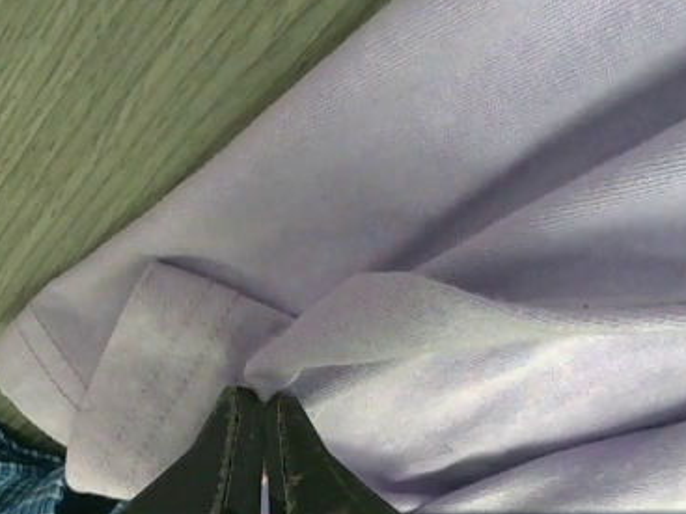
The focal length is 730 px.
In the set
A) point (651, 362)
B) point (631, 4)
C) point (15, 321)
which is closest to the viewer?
point (631, 4)

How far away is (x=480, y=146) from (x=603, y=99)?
2.1 centimetres

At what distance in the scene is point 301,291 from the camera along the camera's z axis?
6.28 inches

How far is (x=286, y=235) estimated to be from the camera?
0.496 feet

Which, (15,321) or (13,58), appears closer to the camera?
(13,58)

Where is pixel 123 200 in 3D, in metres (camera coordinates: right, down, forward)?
(-0.047, -0.012, 0.156)

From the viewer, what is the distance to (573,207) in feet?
0.440

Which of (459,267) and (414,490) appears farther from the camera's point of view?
(414,490)

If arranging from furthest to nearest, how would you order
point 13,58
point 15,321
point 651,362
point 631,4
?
1. point 15,321
2. point 651,362
3. point 13,58
4. point 631,4

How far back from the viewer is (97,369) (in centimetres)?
17.3

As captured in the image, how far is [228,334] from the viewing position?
15.9 centimetres

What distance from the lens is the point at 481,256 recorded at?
144mm

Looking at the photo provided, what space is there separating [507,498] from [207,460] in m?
0.114

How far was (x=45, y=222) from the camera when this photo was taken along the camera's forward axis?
6.40 inches

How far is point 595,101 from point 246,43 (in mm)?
60

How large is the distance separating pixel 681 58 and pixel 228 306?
0.315 feet

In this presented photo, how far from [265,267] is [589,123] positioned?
2.72 inches

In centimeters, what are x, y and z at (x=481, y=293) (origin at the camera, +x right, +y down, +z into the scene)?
(2.7, 0.7, 14.8)

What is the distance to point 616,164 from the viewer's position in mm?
130

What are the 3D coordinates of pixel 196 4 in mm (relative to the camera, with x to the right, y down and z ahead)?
(-25, -43, 126)

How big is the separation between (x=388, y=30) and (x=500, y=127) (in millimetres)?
26

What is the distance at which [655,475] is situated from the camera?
0.551 ft

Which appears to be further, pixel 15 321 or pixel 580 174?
pixel 15 321
